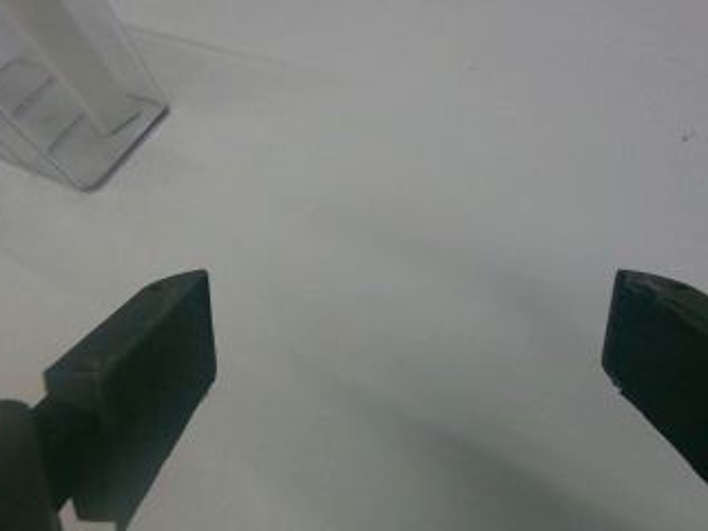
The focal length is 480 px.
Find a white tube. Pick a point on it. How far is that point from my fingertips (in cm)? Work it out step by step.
Where the fingertips would meet: at (402, 293), depth ≈ 11.2 cm
White tube: at (38, 29), depth ≈ 17.8 cm
Ahead = object depth - fingertip depth = 17.8 - 11.2 = 6.6 cm
Right of the fingertips ≈ -13.0 cm
Down from the fingertips ≈ -9.4 cm
Total distance = √(ahead² + right² + down²) = √(6.6² + (-13.0)² + (-9.4)²) = 17.3 cm
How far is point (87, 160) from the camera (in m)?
0.214
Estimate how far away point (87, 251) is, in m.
0.195
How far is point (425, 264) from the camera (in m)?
0.168
